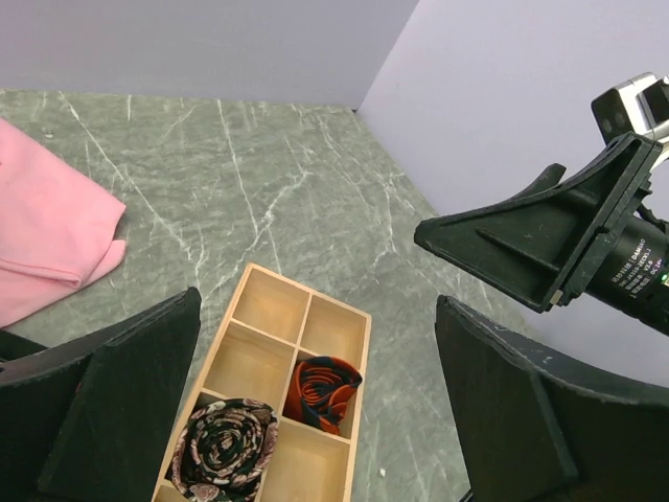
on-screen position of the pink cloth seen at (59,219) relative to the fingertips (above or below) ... above
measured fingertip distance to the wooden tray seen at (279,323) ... 34.8 cm
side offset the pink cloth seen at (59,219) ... 28.4 cm left
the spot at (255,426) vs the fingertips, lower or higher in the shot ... lower
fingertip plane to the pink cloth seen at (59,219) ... 21.3 cm
